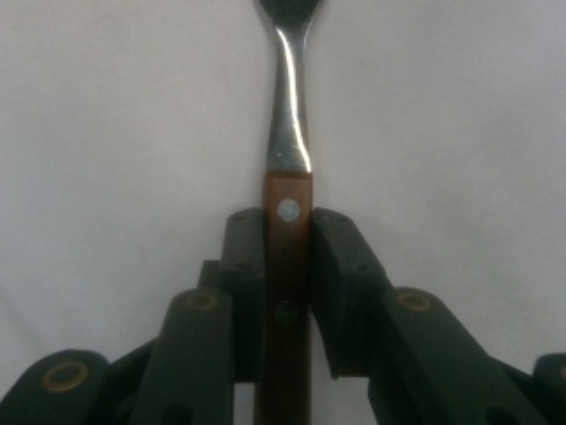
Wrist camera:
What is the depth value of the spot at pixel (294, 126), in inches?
4.0 in

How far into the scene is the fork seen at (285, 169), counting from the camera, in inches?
3.7 in

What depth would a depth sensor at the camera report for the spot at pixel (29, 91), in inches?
4.2 in

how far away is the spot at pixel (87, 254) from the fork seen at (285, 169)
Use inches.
2.5 in

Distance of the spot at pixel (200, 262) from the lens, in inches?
4.4 in

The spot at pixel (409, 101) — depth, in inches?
4.6 in

